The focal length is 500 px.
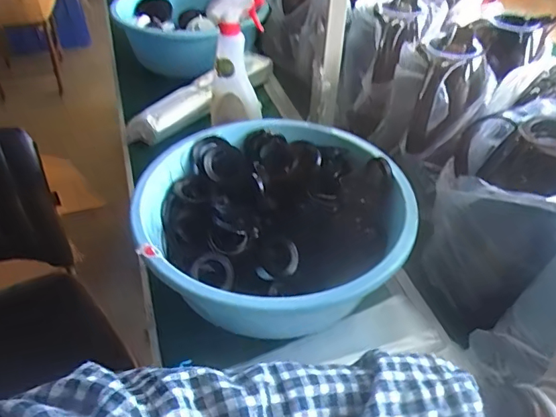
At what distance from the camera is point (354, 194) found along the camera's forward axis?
65.8cm

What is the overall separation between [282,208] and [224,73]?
0.763 feet

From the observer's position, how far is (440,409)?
329 mm

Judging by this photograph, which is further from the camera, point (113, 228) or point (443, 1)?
point (113, 228)

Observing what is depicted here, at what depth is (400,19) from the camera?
792 millimetres

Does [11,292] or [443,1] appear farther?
[11,292]

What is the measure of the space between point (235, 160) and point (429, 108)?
0.285 metres

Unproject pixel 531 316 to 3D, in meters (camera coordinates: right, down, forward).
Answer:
(0.267, 0.114, 0.518)

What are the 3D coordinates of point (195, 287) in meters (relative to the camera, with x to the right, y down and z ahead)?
(-0.089, 0.086, 0.540)

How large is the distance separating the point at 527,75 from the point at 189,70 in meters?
0.704

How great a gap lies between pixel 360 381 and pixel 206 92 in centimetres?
74.8

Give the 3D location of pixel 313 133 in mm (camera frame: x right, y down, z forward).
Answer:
(55, -115, 764)

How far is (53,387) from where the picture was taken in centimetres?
28.1

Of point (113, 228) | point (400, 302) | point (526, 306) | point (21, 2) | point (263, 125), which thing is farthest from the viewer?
point (21, 2)

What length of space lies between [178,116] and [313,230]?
40.0cm

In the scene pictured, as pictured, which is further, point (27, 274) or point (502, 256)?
point (27, 274)

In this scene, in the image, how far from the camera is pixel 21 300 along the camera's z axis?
1.057m

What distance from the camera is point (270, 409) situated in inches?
12.39

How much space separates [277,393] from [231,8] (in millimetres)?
546

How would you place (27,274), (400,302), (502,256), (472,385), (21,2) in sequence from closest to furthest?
(472,385)
(502,256)
(400,302)
(27,274)
(21,2)

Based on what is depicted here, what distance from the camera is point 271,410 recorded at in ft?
1.032

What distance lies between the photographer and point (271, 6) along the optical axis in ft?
3.535

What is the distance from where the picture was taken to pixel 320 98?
767 mm
